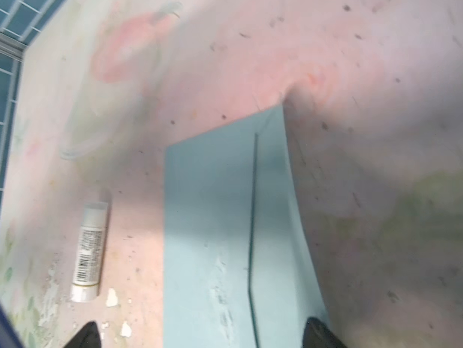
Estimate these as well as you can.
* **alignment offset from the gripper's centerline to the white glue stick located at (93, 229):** left: 10.7 centimeters and down: 6.8 centimeters
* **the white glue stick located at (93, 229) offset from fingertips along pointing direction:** 15.8 centimeters
